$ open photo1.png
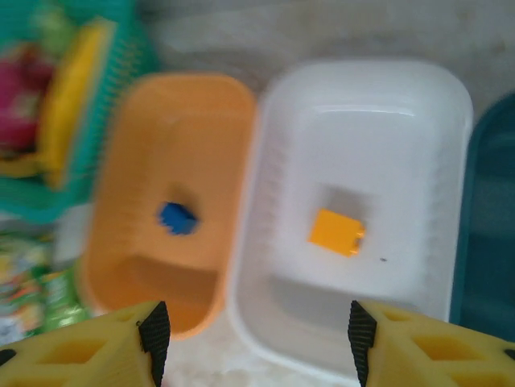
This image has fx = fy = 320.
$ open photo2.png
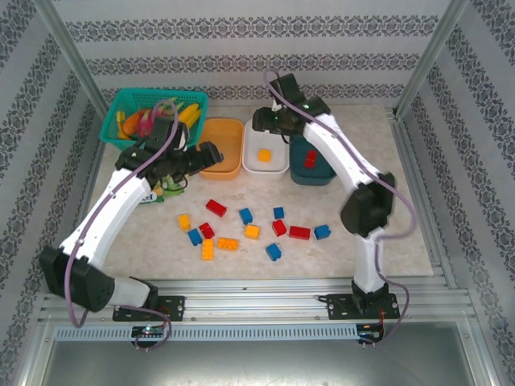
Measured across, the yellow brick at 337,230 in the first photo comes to 42 mm.
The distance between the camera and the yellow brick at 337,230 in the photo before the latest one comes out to 270 mm.
